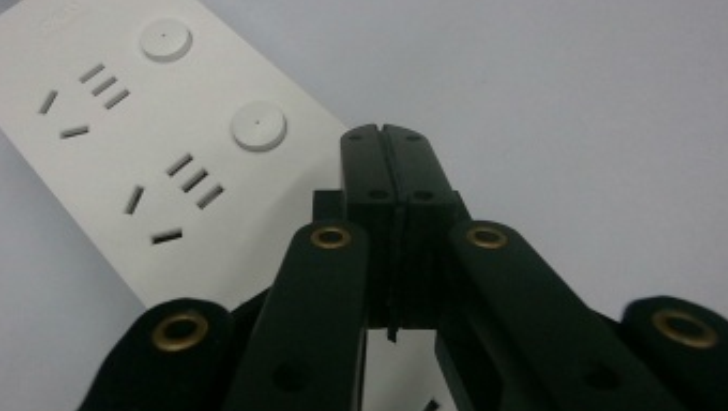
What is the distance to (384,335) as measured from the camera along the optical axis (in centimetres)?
9.5

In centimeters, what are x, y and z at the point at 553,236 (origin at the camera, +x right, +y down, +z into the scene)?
(5.9, 1.0, 14.8)

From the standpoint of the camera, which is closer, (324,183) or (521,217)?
(324,183)

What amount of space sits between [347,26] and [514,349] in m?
0.148

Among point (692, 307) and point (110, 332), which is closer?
point (692, 307)

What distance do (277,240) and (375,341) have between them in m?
0.035

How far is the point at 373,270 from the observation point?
85 millimetres

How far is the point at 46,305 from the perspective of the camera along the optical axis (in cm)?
13.6

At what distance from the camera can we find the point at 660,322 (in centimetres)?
6.3

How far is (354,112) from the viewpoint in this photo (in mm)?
162

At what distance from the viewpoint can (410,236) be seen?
0.084 meters

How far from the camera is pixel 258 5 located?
0.584 feet

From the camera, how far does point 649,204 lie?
153 mm

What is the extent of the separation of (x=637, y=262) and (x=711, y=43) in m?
0.097

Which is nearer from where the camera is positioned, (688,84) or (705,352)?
(705,352)

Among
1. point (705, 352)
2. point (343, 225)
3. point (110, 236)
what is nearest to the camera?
point (705, 352)

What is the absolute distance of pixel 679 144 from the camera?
161 millimetres

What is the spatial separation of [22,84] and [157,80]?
3.9cm

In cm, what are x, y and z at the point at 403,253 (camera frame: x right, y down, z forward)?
(0.7, 0.9, 8.5)

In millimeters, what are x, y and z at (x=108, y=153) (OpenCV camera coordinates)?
(-68, -14, 120)

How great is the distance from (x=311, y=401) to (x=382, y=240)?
0.039 metres

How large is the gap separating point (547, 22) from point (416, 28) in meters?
0.051

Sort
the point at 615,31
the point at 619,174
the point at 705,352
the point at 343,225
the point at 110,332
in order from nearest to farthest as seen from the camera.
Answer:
the point at 705,352 → the point at 343,225 → the point at 110,332 → the point at 619,174 → the point at 615,31
